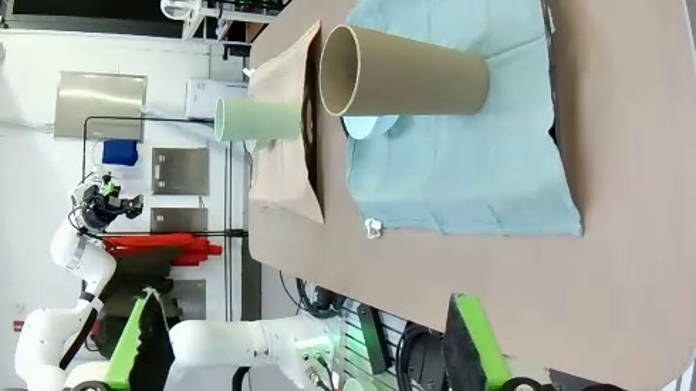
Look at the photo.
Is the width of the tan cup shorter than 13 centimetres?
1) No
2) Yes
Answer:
2) Yes
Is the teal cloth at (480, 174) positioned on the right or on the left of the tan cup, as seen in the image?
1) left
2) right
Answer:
2) right
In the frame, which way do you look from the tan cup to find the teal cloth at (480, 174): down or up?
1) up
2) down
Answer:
2) down
